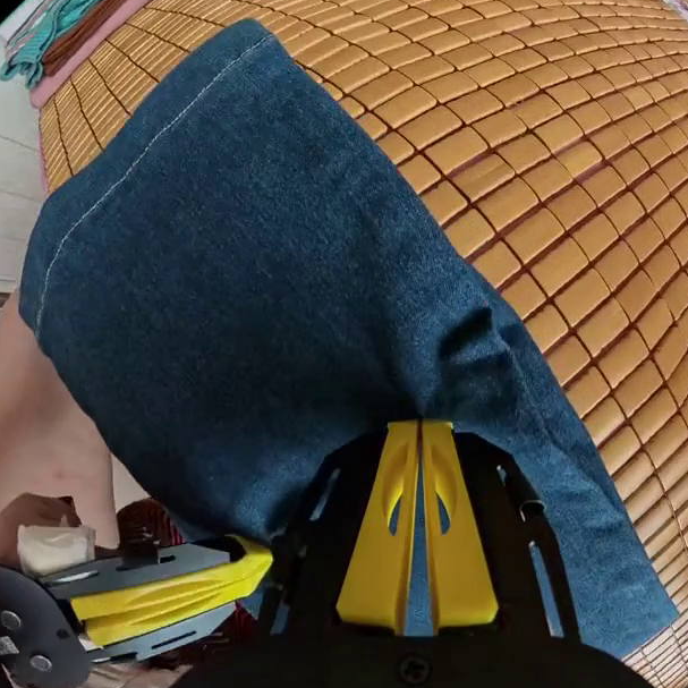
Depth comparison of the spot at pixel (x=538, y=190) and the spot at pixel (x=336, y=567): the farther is the spot at pixel (x=538, y=190).
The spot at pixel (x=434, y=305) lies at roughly 14.7 cm from the camera.
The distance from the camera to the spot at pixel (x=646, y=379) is 13.7 cm.
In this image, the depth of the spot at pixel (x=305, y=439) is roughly 15.8 cm.
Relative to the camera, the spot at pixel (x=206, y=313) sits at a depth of 17.5 cm.
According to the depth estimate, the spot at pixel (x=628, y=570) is 11.6 cm from the camera.
